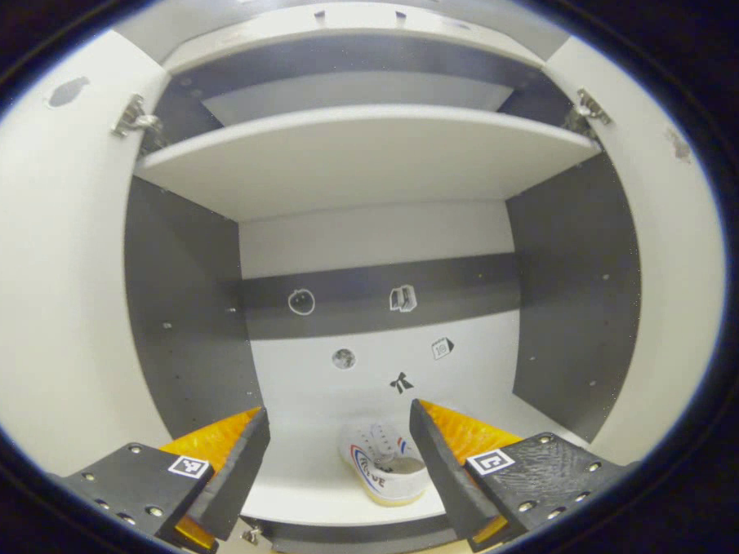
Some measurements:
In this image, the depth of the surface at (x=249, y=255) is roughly 0.43 m.
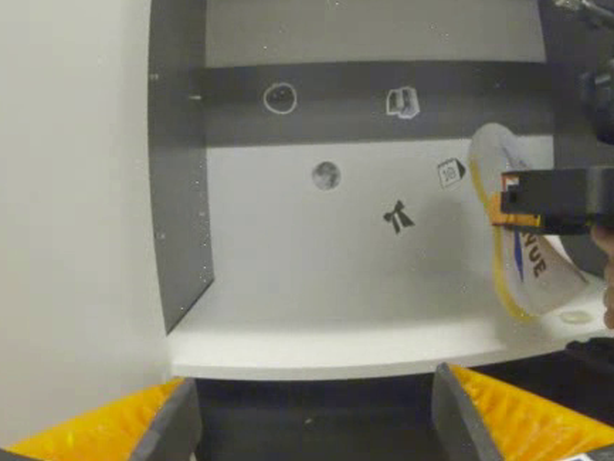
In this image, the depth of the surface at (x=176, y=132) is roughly 0.44 m.
